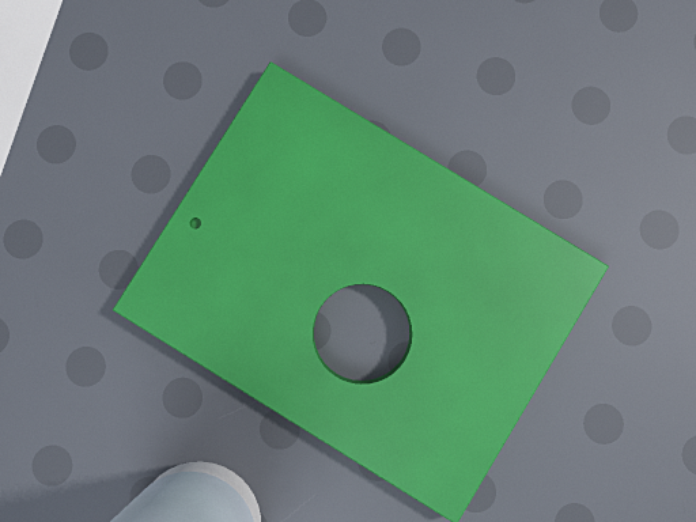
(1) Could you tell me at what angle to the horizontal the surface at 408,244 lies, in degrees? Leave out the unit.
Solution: 0
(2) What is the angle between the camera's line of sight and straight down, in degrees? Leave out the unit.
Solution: 4
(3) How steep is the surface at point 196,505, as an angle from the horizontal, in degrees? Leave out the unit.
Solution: 90
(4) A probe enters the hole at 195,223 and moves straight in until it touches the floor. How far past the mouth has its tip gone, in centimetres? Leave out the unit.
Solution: 0.3
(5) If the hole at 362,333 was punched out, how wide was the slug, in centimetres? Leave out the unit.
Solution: 3.9
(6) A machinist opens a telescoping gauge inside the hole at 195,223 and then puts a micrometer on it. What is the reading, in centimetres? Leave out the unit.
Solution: 0.4
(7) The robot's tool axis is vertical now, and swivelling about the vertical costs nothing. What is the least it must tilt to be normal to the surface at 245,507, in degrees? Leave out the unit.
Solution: 90
